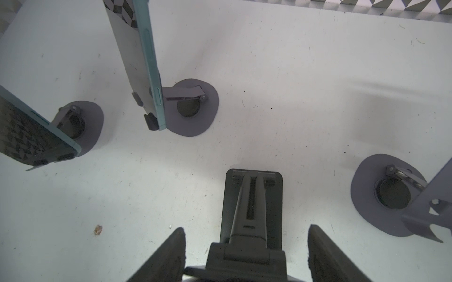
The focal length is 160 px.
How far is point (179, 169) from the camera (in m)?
0.208
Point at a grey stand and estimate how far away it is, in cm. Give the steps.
Location: (394, 197)
Endpoints: (399, 236), (405, 162)
Apparent span = sqrt((405 - 399)^2 + (236 - 162)^2) = 74 px
Physical span: about 8.3 cm
Distance = focal length * physical span / apparent span = 160 * 8.3 / 74 = 17.9 cm
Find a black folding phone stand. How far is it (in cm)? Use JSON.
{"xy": [240, 249], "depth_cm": 10.2}
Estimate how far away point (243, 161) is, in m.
0.206
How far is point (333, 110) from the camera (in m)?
0.216
